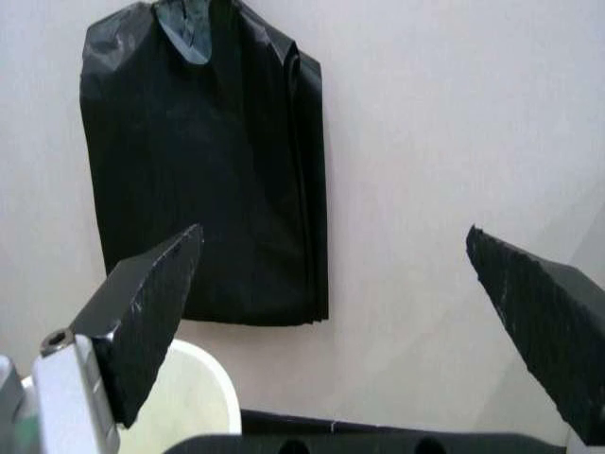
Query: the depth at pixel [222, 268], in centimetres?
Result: It's roughly 45.8cm from the lens.
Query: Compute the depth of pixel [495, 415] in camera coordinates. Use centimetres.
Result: Estimated at 51.0cm.
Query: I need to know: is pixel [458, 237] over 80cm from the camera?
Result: no
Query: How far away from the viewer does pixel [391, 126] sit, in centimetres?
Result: Roughly 43.5cm from the viewpoint.
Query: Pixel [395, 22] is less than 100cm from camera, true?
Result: yes
